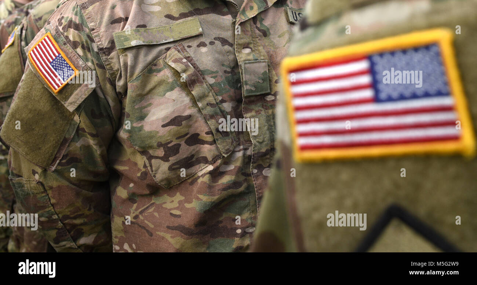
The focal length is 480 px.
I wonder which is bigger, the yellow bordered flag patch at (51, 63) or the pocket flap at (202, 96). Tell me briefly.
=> Going with the pocket flap.
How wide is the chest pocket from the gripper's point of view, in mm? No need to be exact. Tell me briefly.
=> 146 millimeters
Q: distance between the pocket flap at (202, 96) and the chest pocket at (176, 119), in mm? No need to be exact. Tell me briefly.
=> Roughly 49 millimeters.
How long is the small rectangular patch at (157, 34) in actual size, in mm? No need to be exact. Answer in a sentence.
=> My estimate is 123 millimeters.
